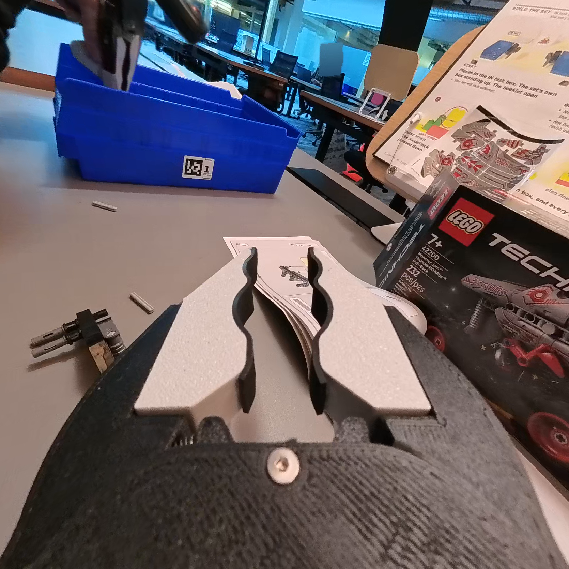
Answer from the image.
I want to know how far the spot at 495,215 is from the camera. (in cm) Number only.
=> 20.6
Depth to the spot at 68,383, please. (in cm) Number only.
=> 15.5
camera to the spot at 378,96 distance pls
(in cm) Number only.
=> 174.0
